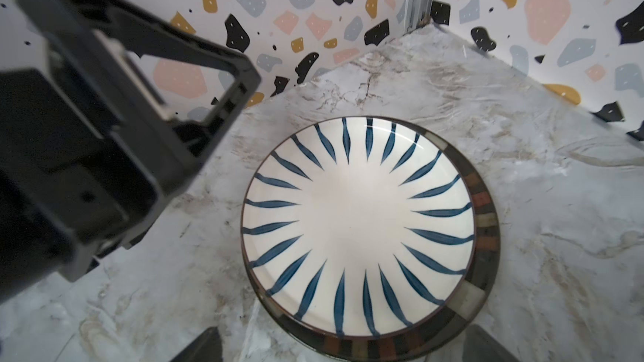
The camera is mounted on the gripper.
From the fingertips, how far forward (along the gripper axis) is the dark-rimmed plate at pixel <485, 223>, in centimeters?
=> ~11.8 cm
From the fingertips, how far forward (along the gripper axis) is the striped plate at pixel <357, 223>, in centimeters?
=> ~12.7 cm
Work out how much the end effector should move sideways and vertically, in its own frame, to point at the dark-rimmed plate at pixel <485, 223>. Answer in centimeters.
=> 12.4 cm right, 2.6 cm down
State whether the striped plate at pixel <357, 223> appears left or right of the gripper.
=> right
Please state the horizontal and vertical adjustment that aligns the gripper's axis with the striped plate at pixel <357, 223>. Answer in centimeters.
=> 1.5 cm right, 3.2 cm down
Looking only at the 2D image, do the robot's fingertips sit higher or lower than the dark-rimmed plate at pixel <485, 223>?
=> lower
